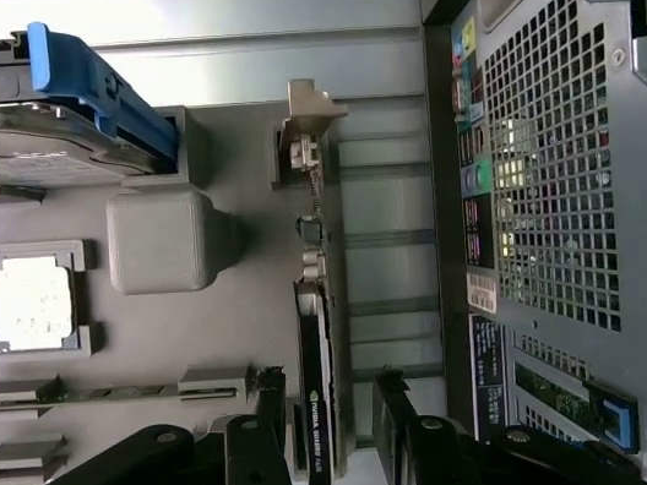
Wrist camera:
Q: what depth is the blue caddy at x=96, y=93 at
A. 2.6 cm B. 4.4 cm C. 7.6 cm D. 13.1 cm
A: D
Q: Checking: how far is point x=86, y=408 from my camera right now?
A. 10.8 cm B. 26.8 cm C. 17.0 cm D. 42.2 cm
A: B
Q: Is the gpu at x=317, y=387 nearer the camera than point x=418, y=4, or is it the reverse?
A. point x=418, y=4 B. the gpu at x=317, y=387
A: B
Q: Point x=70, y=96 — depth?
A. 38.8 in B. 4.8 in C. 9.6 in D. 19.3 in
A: B
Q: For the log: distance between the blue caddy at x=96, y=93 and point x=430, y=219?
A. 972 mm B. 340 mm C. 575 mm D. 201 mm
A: D
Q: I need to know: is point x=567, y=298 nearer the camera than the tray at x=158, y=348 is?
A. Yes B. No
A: A
